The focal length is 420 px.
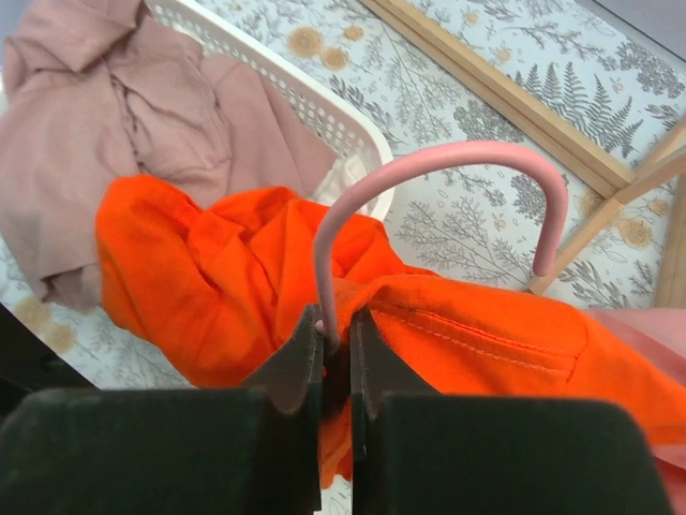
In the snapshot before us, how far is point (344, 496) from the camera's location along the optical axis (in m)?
0.371

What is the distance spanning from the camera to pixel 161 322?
294 mm

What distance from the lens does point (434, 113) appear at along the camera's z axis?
446 millimetres

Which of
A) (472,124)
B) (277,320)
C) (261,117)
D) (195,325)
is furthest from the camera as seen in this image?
(472,124)

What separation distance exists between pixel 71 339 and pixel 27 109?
0.214 m

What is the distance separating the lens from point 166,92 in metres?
0.370

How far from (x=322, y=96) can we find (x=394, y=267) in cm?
16.9

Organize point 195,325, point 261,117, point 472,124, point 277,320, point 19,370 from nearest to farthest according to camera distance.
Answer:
point 19,370
point 277,320
point 195,325
point 261,117
point 472,124

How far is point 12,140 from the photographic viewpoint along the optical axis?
354 mm

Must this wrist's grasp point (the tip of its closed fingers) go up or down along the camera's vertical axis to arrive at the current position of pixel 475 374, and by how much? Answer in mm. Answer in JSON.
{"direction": "down", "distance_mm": 26}

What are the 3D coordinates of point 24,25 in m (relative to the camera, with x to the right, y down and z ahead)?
(-0.272, -0.201, 0.355)

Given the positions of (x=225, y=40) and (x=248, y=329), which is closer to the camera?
(x=248, y=329)

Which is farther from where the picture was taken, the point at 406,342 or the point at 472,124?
the point at 472,124

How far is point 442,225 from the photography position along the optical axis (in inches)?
16.52

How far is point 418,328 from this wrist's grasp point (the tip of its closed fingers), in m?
0.032

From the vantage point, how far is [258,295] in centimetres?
28.9

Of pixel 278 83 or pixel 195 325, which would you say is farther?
pixel 278 83

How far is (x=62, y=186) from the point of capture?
0.336 meters

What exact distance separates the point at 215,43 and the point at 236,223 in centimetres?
18.4

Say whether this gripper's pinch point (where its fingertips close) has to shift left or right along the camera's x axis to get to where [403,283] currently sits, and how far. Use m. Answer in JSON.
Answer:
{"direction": "right", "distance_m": 0.023}

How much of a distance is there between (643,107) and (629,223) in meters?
0.131

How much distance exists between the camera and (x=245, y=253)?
302mm

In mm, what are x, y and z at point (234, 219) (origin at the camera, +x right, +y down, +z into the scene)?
(-87, -34, 337)

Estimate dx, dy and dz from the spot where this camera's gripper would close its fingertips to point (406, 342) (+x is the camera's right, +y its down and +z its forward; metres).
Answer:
(0.025, 0.011, 0.009)

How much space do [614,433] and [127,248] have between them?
30.8 cm

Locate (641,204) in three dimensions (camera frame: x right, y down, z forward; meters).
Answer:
(0.299, -0.058, 0.417)

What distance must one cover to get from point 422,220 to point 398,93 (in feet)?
0.474
